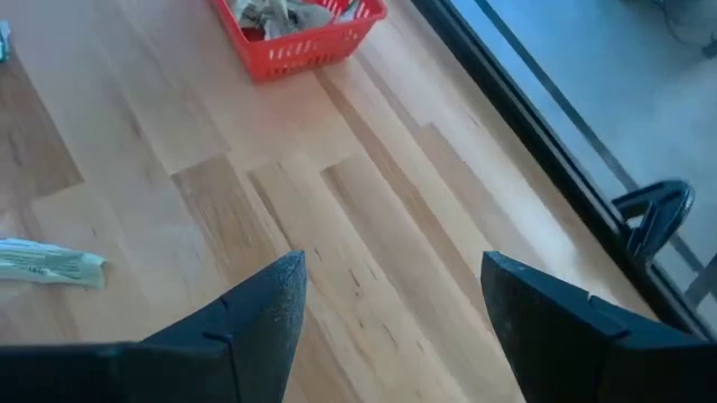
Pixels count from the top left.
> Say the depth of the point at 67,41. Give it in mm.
roughly 254 millimeters
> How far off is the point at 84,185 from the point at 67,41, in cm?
roughly 11.3 centimeters
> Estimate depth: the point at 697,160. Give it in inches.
roughly 68.3 inches
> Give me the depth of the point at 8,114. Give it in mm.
roughly 226 millimeters
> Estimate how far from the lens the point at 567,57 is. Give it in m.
roughly 1.752 meters
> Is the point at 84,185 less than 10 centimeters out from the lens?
no
